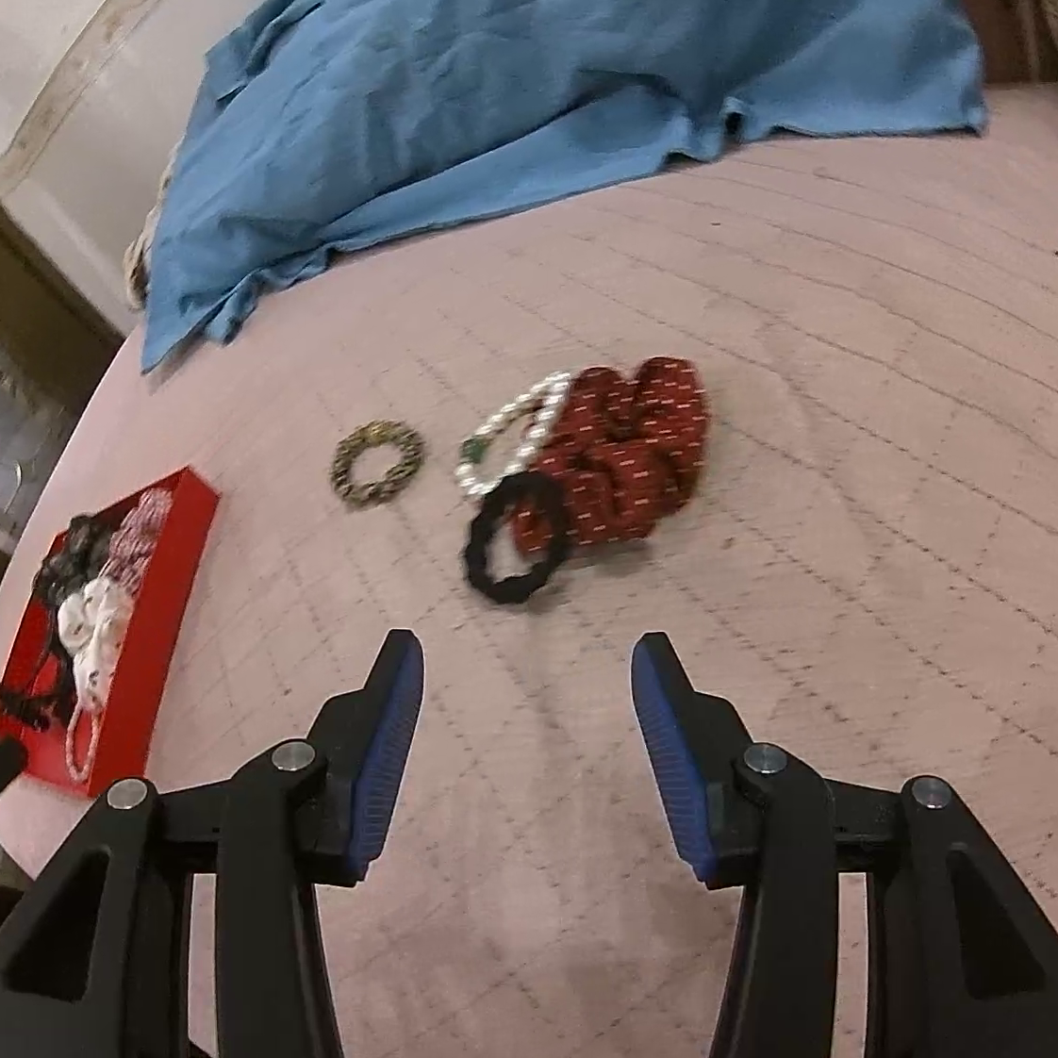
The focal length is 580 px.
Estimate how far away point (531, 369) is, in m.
0.310
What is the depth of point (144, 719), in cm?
26.7
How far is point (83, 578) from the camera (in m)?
0.347
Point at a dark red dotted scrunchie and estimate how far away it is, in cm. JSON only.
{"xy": [626, 441], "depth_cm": 21.6}
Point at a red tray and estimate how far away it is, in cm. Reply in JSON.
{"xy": [139, 679], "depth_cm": 27.2}
